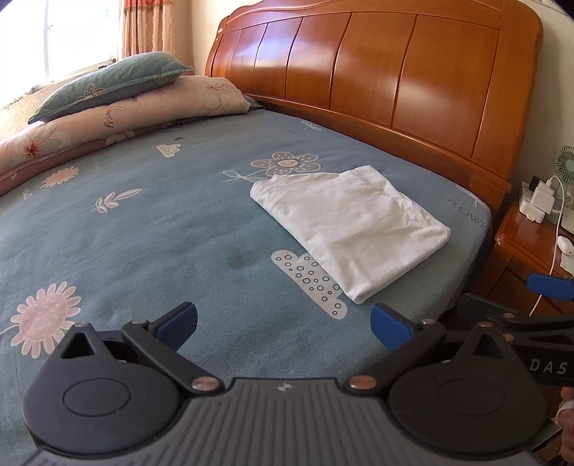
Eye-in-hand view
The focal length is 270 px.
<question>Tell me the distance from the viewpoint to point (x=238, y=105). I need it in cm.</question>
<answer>100.7</answer>
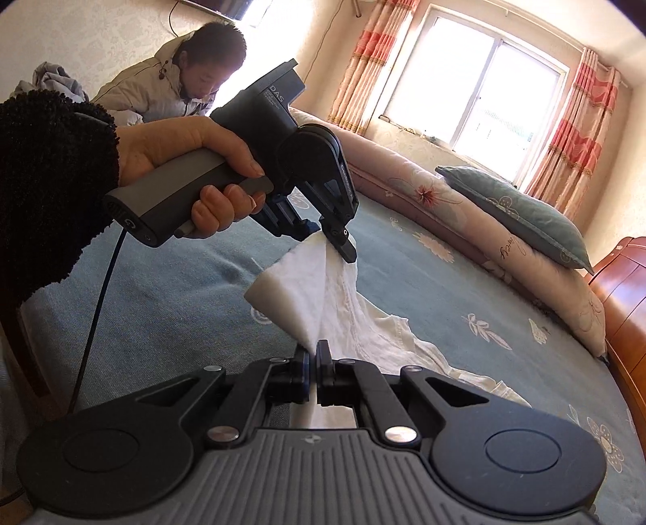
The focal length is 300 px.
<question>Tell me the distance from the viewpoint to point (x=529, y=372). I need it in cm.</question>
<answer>43.1</answer>
